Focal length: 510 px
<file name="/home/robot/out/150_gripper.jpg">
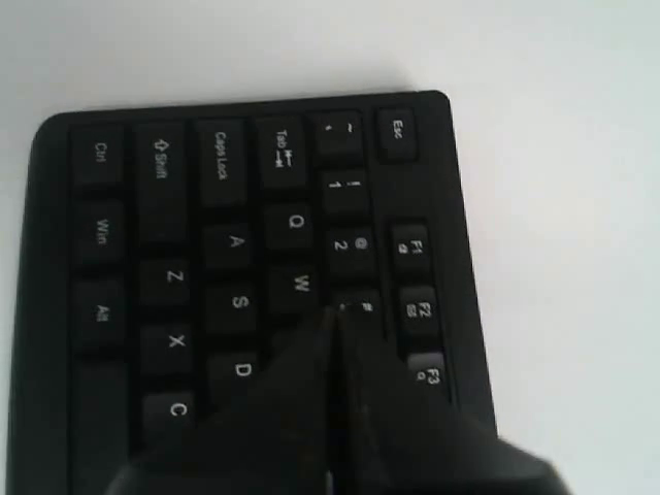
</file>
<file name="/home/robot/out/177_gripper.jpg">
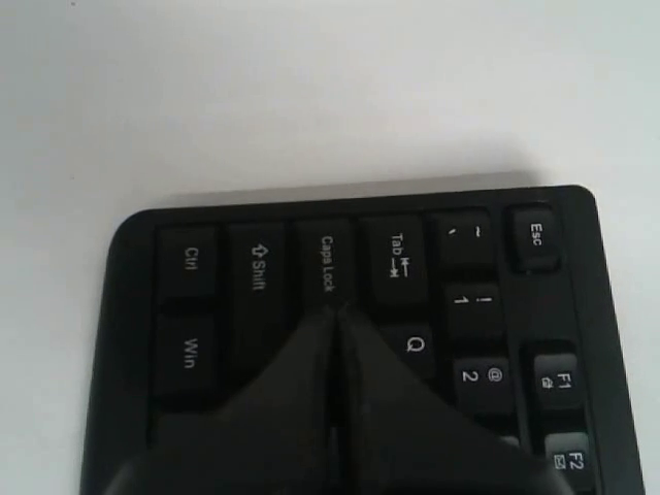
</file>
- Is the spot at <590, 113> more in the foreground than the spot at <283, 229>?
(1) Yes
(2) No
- (2)
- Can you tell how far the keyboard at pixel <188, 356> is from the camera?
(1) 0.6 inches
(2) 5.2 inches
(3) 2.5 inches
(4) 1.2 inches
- (2)
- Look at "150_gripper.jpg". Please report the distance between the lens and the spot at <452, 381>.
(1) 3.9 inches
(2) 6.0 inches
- (2)
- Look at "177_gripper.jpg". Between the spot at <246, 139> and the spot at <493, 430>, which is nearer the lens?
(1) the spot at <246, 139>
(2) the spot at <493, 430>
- (2)
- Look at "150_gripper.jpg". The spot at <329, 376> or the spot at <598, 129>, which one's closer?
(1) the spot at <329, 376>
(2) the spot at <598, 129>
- (1)
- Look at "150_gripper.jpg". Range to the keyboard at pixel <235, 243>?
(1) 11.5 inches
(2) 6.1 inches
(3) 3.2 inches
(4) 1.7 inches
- (2)
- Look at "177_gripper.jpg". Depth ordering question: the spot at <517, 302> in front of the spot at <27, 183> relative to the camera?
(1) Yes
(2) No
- (1)
